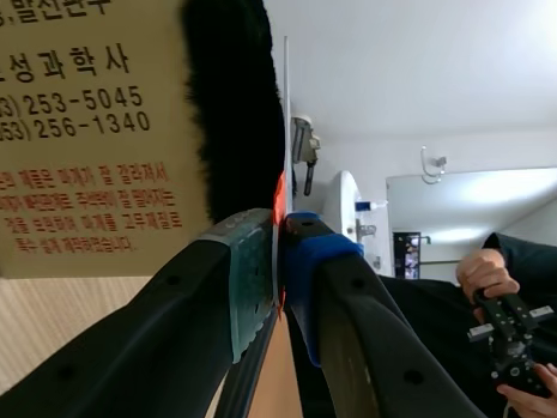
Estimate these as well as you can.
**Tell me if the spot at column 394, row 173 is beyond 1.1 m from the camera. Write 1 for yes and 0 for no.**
1

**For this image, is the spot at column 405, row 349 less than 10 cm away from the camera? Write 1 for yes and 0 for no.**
1

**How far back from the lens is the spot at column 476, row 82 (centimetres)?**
186.6

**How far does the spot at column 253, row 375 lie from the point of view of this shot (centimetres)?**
51.1

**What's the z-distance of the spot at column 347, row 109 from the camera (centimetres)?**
219.4

